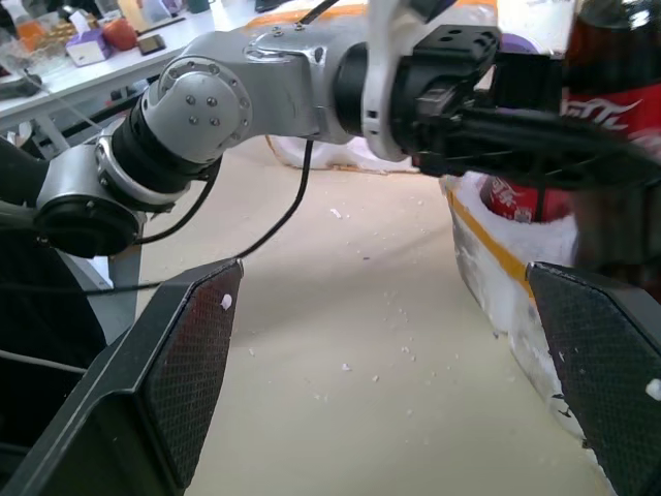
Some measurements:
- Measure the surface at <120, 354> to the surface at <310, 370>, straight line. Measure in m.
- 0.280 m.
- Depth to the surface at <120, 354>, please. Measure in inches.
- 2.4 in.
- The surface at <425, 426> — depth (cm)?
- 28.2 cm.
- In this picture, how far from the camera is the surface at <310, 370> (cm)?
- 32.9 cm.
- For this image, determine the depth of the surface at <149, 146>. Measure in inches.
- 9.7 in.
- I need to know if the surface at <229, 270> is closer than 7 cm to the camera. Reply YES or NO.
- NO.
